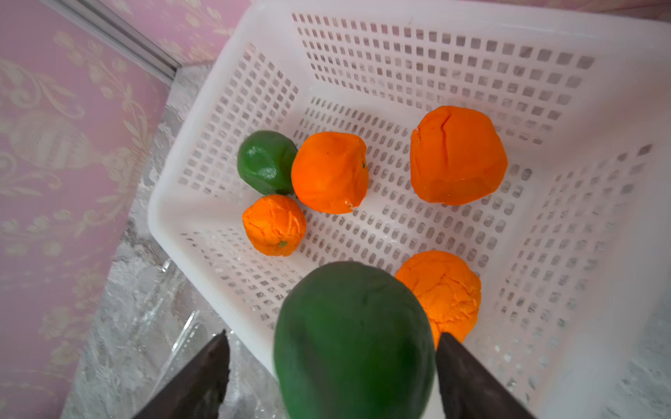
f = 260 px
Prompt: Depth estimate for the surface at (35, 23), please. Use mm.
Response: 367 millimeters.

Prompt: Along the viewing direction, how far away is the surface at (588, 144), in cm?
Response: 17.7 centimeters.

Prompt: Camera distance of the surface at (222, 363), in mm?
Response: 93 millimeters.

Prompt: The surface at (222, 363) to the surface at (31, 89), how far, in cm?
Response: 55.3 centimeters.

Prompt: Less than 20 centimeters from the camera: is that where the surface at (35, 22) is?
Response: No.

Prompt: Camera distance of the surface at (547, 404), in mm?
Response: 125 millimeters.

